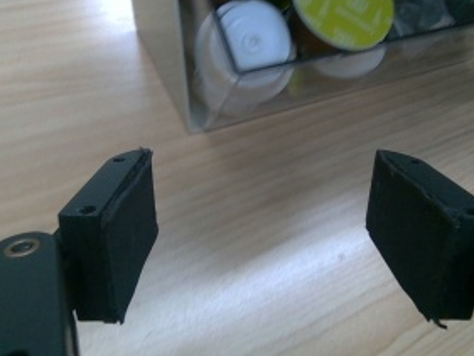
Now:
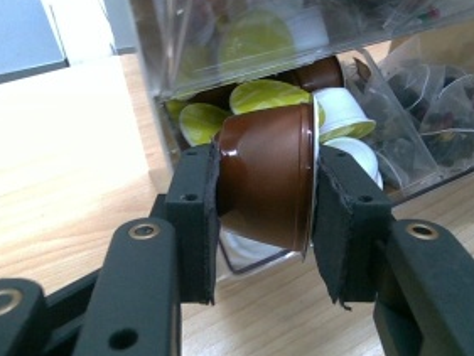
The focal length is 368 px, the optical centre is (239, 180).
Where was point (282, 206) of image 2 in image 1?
moved
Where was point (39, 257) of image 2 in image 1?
[15, 96]
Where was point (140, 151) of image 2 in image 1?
[127, 11]
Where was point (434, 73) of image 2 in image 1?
out of view
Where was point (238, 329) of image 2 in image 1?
[227, 172]
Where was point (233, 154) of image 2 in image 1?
moved
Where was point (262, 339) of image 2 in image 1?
[251, 182]
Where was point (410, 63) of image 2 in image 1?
out of view
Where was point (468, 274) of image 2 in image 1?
on the gripper
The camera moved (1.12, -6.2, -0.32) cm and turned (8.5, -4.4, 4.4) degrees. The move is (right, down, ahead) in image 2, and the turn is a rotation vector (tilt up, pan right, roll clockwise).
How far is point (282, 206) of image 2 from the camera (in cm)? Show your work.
Same point in image 1: it moved, so can't triangulate
Depth ≈ 9.8 cm
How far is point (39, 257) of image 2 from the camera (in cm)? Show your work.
Same point in image 1: (15, 96)
Lens distortion: small
Corrected for the turn = (15, 96) rotated by (-8.5, 4.4, -4.4) degrees = (52, 169)
Disparity in y = 169 − 257 = -88 px
Pixels from centre = 169 − 180 = -11 px
Depth = (focal length × move down − pixels from centre × move ahead) / disparity = (368 × (-6.2) − (-11) × (-0.32)) / (-88) = (-2281.6 − 3.52) / (-88) = -2285.12 / (-88) = 26.0 cm
